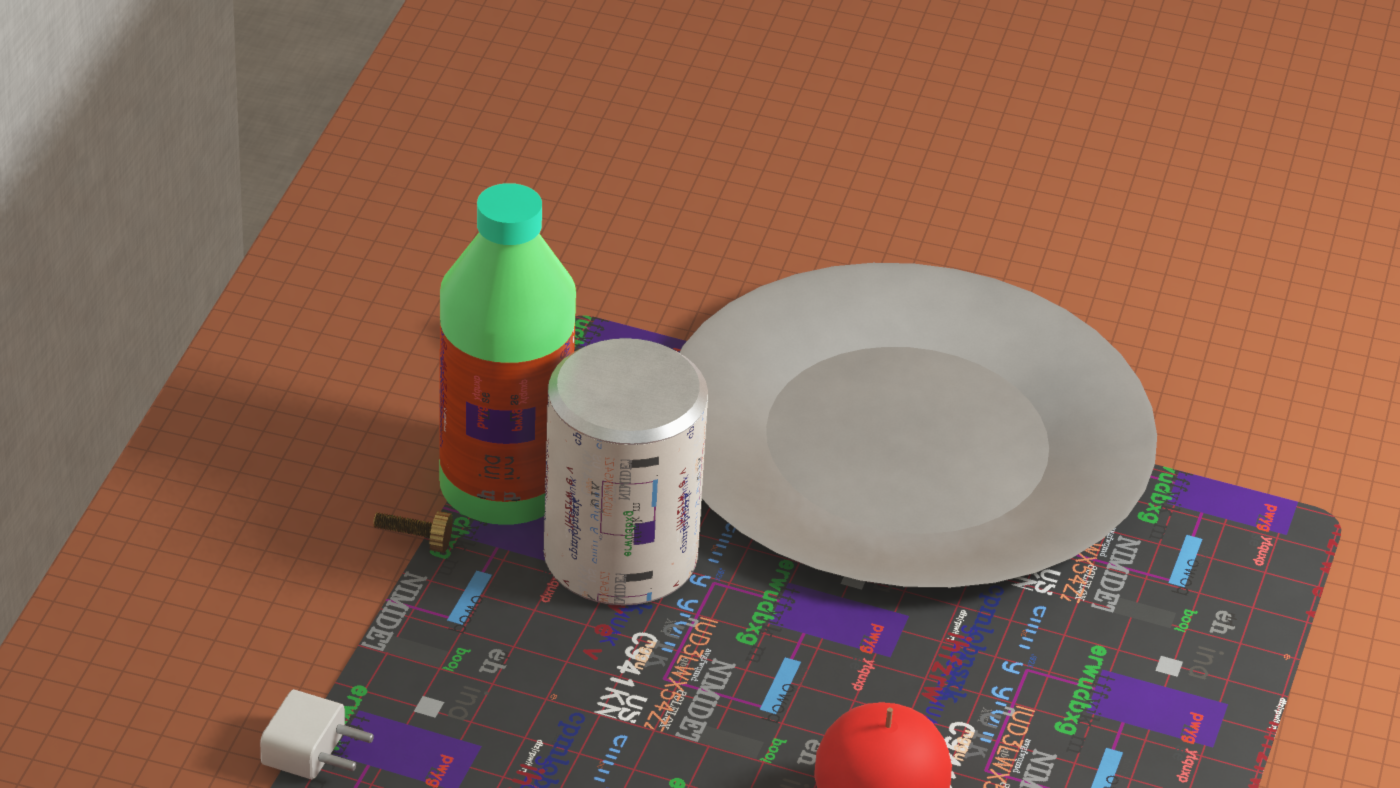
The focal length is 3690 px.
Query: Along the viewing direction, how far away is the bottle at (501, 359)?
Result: 1.72 m
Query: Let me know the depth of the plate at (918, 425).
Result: 1.85 m
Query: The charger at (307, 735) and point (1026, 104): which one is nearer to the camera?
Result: the charger at (307, 735)
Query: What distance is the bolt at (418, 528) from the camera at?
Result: 1.77 m
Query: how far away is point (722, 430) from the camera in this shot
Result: 1.83 m
